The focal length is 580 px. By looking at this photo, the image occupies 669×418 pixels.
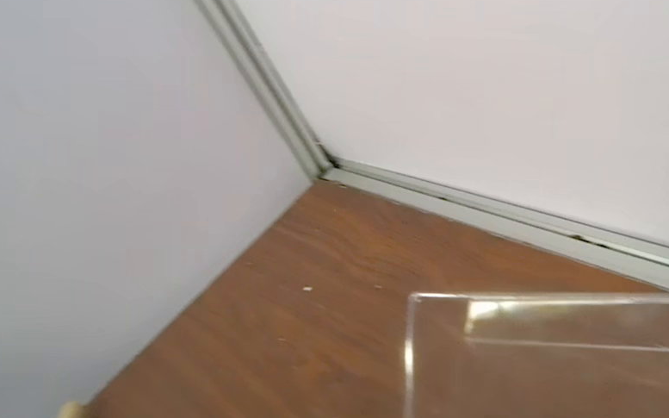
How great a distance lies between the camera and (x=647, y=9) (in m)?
0.318

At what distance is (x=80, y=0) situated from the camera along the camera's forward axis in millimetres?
672

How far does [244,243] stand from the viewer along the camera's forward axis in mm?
823

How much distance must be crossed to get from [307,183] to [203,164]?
0.507ft

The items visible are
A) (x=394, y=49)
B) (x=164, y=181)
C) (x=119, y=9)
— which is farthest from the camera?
(x=164, y=181)

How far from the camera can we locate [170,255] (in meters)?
0.771

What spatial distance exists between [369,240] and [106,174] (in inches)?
12.29

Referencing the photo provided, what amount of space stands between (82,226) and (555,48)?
55.6 cm

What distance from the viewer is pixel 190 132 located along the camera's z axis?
75.8cm

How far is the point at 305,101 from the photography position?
768 millimetres

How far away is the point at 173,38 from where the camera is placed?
2.390 ft

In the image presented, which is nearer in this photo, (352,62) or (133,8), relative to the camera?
(352,62)

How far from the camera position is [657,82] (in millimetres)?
343

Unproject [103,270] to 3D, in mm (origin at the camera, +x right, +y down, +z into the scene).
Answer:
(-263, 70, 731)

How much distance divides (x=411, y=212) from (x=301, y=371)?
0.683ft

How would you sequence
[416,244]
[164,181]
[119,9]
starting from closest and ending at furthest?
[416,244], [119,9], [164,181]

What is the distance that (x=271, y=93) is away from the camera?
0.780 metres

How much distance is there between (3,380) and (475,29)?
0.615 metres

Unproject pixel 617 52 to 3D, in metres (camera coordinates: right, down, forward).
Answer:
(0.183, -0.093, 0.351)

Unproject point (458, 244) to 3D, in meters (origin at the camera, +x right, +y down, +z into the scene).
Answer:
(0.130, 0.034, 0.572)

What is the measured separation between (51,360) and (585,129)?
0.632 meters
